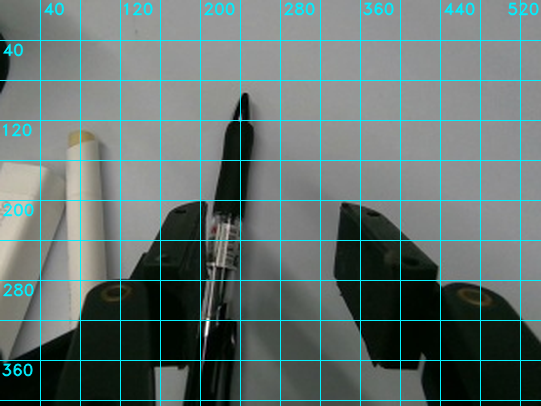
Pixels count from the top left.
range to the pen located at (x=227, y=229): 13cm
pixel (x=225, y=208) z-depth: 13cm
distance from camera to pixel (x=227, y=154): 14cm
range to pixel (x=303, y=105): 16cm
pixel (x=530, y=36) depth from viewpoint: 17cm
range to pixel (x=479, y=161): 15cm
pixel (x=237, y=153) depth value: 14cm
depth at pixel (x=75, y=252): 12cm
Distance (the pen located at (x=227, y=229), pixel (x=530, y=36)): 16cm
